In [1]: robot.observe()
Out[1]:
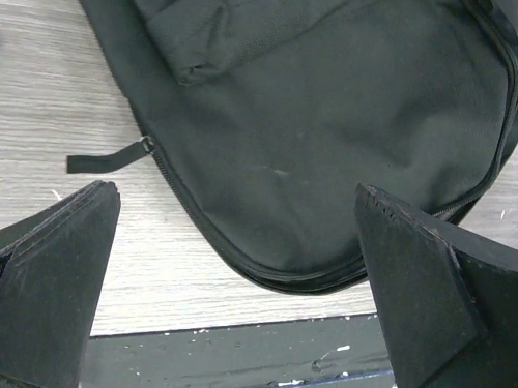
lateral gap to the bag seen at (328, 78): Right: 67 millimeters.
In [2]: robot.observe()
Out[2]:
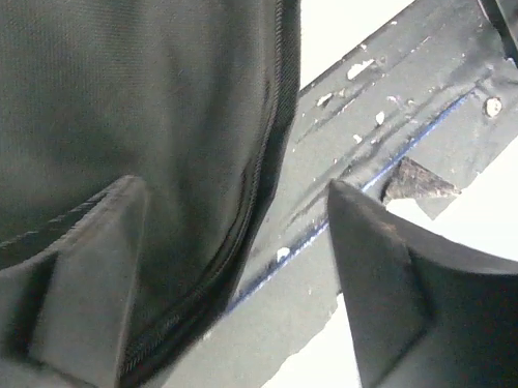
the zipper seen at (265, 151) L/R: Right.
